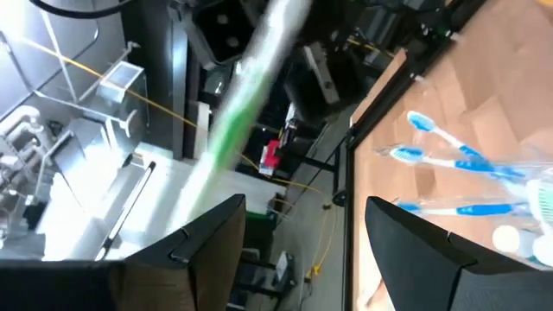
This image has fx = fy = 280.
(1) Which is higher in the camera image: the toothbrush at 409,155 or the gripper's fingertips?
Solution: the toothbrush at 409,155
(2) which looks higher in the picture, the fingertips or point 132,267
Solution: the fingertips
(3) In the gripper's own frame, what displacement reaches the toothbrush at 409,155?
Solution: 125 mm to the right, 40 mm down, 178 mm forward
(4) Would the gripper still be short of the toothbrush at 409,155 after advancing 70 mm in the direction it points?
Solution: yes
